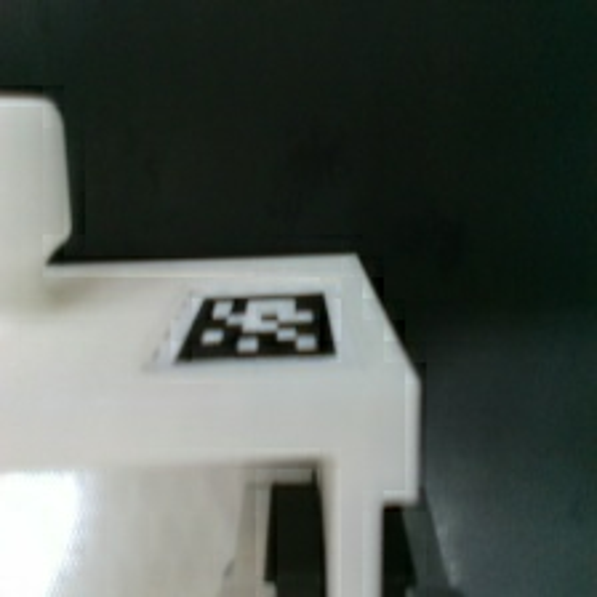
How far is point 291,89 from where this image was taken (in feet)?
0.278

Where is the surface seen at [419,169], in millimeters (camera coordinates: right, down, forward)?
(24, -14, 87)

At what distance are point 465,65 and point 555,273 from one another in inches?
1.27

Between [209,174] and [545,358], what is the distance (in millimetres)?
76

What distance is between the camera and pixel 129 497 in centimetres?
7.6

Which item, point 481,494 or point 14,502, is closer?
point 14,502

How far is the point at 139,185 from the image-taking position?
87 millimetres

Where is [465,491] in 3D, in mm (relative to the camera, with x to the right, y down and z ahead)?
(37, 26, 97)

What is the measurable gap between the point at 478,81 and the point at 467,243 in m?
0.019

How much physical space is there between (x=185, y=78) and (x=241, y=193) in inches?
0.66

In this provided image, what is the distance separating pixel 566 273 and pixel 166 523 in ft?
0.282

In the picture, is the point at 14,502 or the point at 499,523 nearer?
the point at 14,502

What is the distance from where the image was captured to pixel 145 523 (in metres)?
0.077

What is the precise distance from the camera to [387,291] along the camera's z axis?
90 mm

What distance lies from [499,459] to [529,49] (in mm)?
50

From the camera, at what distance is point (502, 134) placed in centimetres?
8.6

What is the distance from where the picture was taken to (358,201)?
8.8 centimetres

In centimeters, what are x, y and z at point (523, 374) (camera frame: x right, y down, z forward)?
(4.9, 1.0, 9.3)

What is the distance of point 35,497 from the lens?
76 mm

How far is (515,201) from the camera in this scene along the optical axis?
88mm

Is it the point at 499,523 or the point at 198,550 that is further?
the point at 499,523
